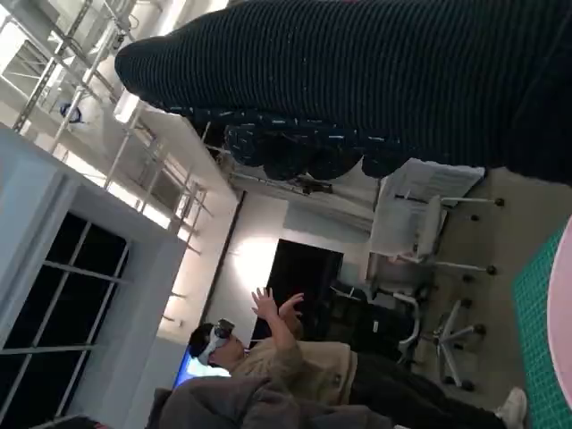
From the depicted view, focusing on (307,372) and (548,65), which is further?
(307,372)

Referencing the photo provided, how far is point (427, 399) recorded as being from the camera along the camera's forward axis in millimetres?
1308

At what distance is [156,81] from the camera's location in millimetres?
86

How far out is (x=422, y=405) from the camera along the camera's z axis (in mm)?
1289

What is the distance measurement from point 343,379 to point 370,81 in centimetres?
141.0

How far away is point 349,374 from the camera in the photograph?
1.335 meters

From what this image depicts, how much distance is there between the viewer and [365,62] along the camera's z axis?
70 mm

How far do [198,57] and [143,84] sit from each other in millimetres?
17

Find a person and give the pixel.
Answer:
[269, 366]

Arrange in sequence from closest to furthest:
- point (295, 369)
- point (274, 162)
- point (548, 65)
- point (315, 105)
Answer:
point (548, 65)
point (315, 105)
point (274, 162)
point (295, 369)

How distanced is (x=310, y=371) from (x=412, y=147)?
1.389 meters

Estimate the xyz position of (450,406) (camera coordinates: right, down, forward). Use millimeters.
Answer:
(600, 698, 1294)

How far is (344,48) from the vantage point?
7.1cm

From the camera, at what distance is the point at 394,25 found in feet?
0.224

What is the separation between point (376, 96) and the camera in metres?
0.071

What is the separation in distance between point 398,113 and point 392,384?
1458 millimetres

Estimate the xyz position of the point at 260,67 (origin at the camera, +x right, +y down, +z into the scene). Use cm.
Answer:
(-0.5, -3.2, 7.8)

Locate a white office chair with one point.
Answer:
[429, 232]

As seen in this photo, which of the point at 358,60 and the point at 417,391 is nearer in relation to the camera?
the point at 358,60
